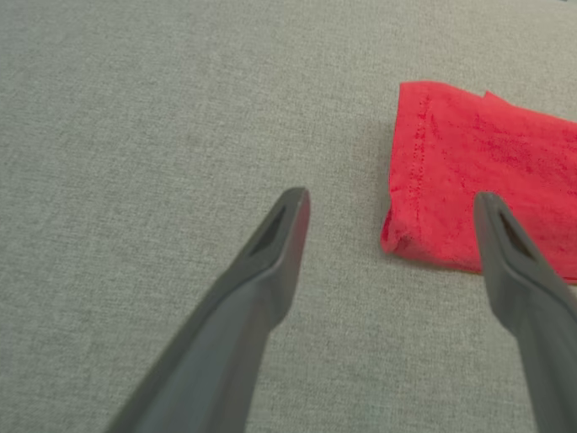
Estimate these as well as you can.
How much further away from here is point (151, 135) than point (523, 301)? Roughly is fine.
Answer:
7 inches
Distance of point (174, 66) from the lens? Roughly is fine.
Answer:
11 inches
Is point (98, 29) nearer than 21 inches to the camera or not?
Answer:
yes
